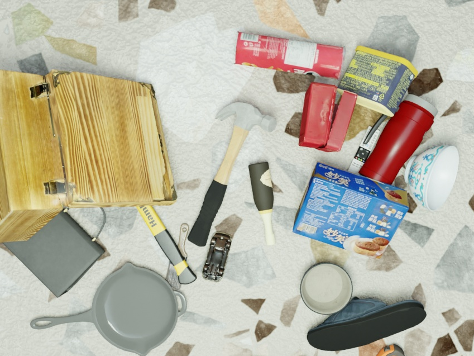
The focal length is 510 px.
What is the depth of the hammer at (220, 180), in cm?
112.0
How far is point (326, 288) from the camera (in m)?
1.115
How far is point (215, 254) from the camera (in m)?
1.131
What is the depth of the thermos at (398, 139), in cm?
111.0
